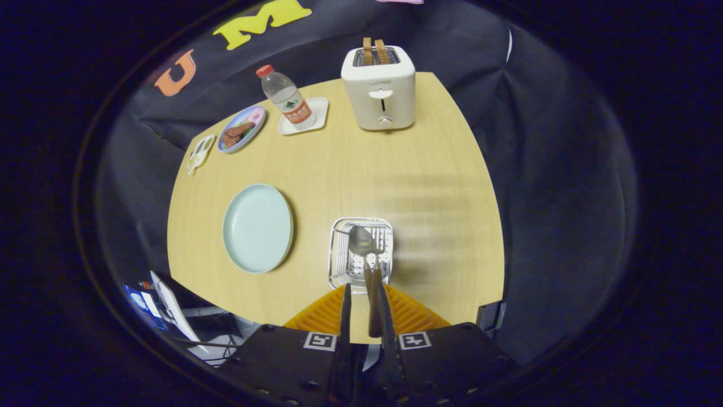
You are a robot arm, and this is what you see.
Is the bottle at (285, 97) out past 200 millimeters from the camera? Yep.
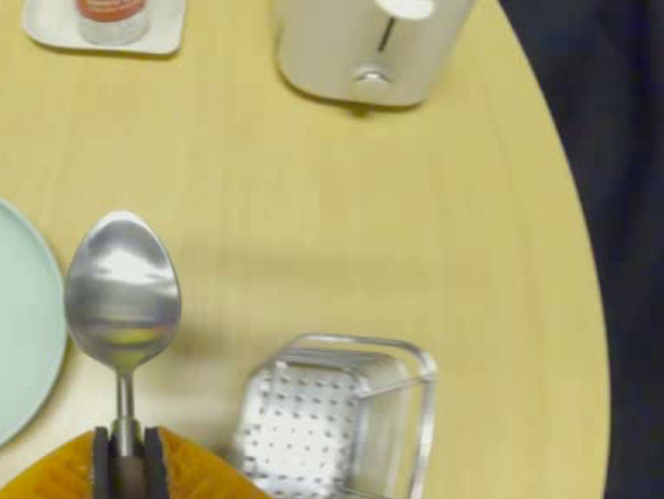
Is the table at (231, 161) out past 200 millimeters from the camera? Yep.
